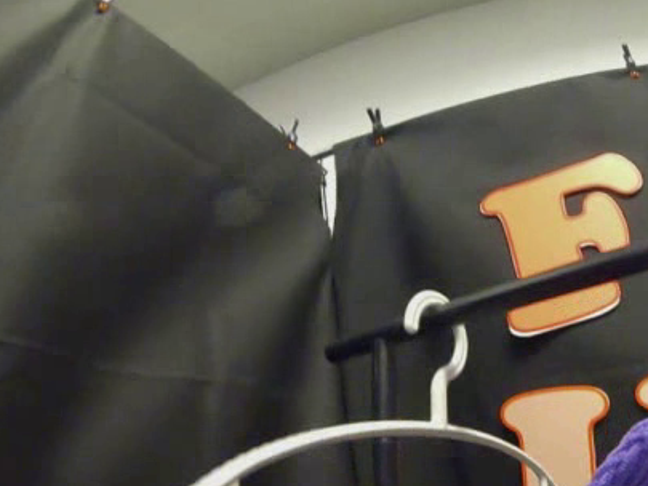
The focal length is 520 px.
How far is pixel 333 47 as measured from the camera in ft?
6.783

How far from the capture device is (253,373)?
726 mm

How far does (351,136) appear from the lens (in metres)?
1.179

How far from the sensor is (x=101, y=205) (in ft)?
2.059

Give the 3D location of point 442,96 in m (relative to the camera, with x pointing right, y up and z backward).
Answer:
(0.366, 0.579, -1.664)

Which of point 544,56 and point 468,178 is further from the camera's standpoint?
point 544,56

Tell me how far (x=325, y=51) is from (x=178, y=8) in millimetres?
676

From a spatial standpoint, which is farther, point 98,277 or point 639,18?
point 639,18

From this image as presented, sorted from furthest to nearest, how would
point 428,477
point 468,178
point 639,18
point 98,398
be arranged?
point 639,18 > point 468,178 > point 428,477 > point 98,398

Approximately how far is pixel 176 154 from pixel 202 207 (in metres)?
0.104

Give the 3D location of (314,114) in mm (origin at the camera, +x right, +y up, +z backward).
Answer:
(-61, 561, -1926)

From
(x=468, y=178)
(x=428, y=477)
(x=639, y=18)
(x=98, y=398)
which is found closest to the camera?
(x=98, y=398)

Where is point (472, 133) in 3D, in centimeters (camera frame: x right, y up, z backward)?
(26.7, 24.4, -93.0)

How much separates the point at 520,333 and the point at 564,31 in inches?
56.72

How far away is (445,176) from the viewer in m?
0.916

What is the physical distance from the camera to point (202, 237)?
0.761m

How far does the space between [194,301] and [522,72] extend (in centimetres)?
139.1

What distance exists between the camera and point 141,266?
2.143 ft

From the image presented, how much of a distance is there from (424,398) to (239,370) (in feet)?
0.939

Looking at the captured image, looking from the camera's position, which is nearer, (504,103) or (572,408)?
(572,408)

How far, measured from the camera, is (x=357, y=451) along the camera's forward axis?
2.515ft

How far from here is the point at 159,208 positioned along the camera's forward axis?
710 mm

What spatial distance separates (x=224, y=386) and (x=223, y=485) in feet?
1.760
